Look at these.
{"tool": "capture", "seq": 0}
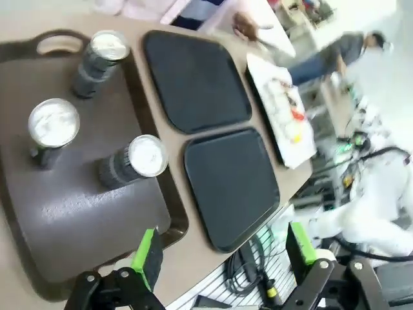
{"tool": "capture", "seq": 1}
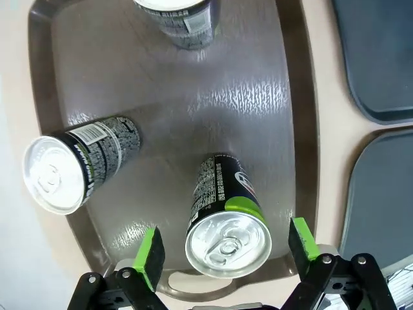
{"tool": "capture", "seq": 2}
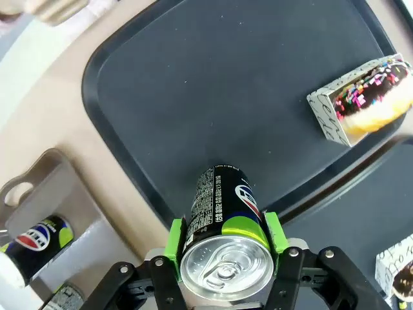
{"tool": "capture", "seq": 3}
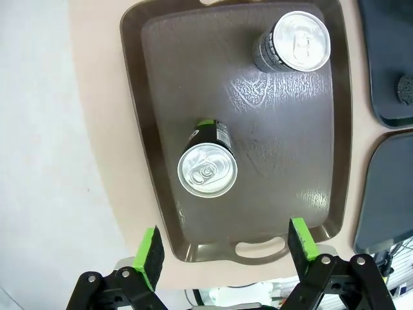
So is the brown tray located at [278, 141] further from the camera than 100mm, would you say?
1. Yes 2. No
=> 1
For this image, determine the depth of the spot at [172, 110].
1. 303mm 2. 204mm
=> 1
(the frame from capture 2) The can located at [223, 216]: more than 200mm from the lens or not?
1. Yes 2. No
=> 2
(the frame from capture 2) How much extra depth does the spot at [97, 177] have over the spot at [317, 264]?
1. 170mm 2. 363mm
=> 1
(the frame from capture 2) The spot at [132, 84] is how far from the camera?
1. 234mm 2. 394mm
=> 1
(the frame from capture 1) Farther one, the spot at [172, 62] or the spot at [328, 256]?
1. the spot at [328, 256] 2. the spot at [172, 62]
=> 2
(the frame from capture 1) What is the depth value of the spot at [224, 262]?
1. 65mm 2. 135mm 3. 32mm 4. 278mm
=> 2
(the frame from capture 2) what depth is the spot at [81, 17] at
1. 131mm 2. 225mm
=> 2
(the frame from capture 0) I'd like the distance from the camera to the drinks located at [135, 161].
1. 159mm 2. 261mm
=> 2
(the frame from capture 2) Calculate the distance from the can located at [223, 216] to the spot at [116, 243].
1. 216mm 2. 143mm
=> 1
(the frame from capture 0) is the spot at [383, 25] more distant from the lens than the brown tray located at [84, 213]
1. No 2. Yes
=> 2
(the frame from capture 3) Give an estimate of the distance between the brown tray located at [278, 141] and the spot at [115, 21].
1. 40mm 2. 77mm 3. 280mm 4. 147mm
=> 3
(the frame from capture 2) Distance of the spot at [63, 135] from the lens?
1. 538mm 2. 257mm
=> 2
